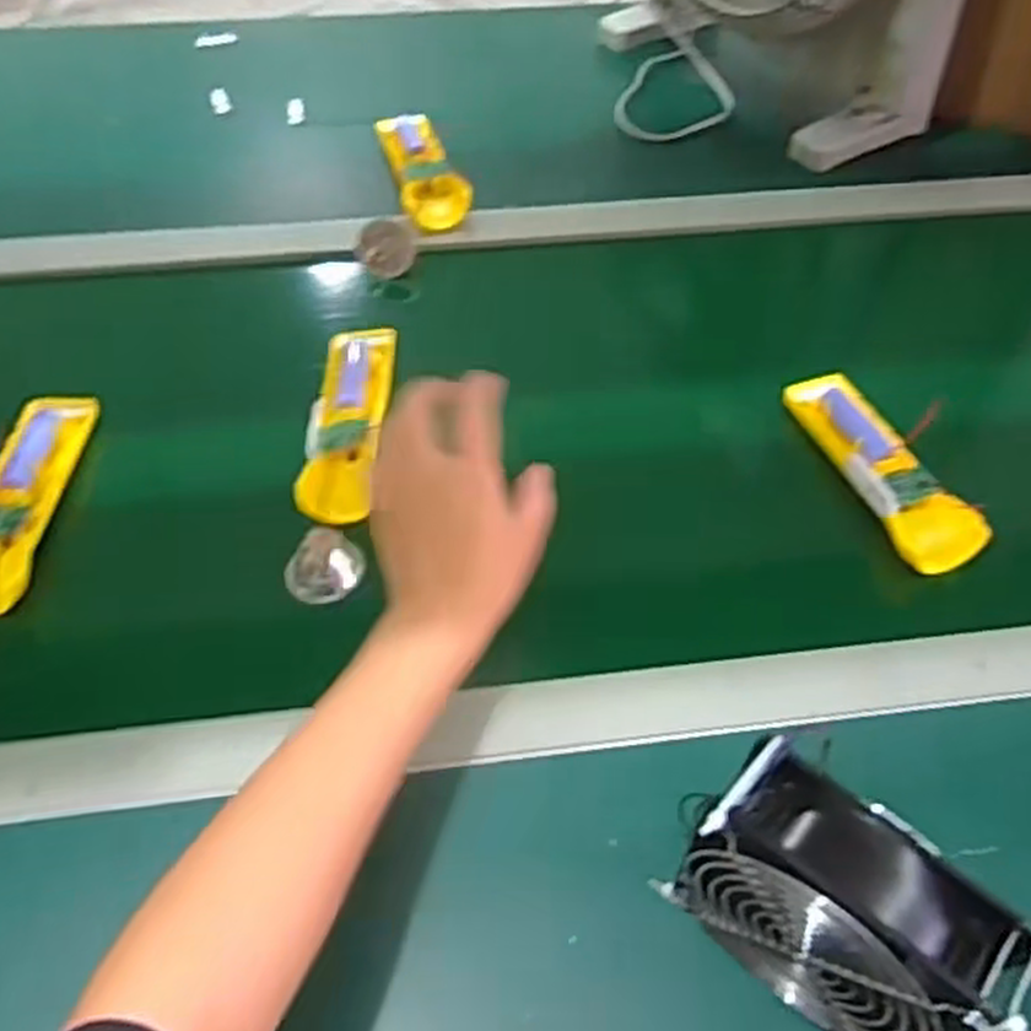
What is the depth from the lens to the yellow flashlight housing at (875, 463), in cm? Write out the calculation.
Opposite edges: (790, 385), (969, 562)
Physical size across the view ~ 16.5 cm
Apparent size = sqrt((969 - 790)**2 + (562 - 385)**2) = 252 px
Focal length ~ 970 px
Depth = focal length * physical size / apparent size = 970 * 16.5 / 252 = 63.5 cm
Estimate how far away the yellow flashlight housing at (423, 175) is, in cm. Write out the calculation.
Opposite edges: (408, 114), (448, 233)
Physical size across the view ~ 10.5 cm
Apparent size = sqrt((448 - 408)**2 + (233 - 114)**2) = 126 px
Depth = focal length * physical size / apparent size = 970 * 10.5 / 126 = 80.8 cm
